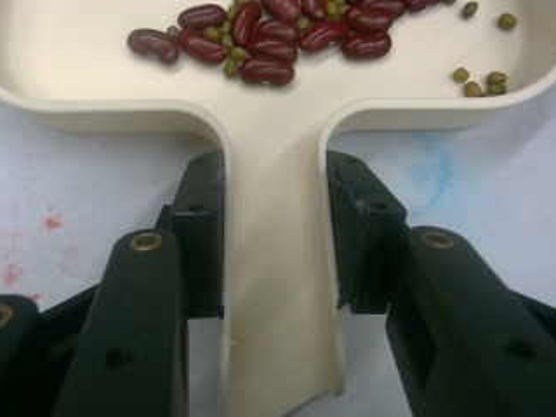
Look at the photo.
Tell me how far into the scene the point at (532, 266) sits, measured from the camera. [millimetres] 112
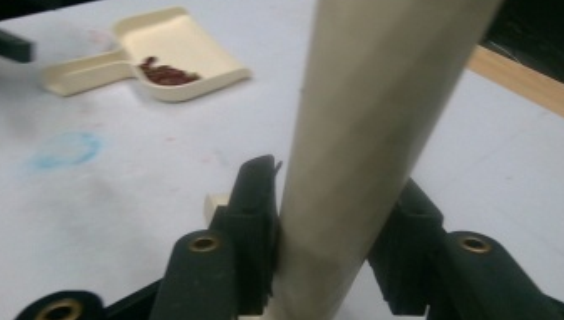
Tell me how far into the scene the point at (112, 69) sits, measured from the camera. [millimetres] 379
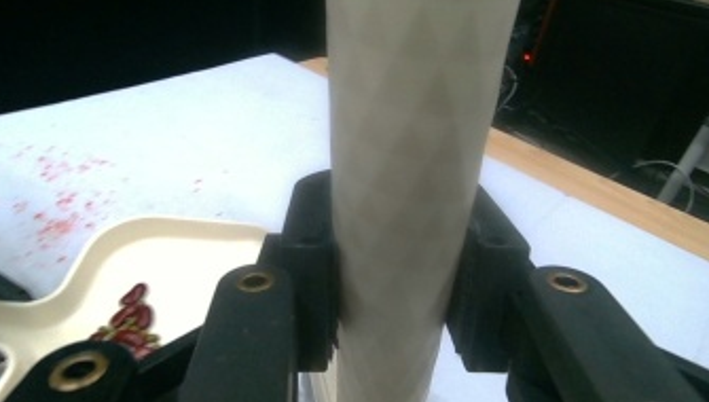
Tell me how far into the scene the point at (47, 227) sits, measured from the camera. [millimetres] 294
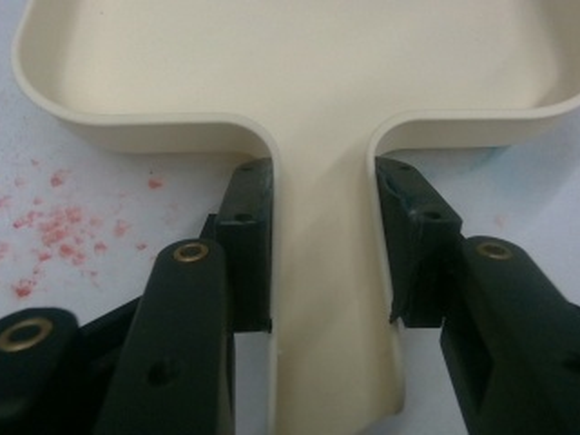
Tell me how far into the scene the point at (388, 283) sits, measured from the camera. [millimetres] 92
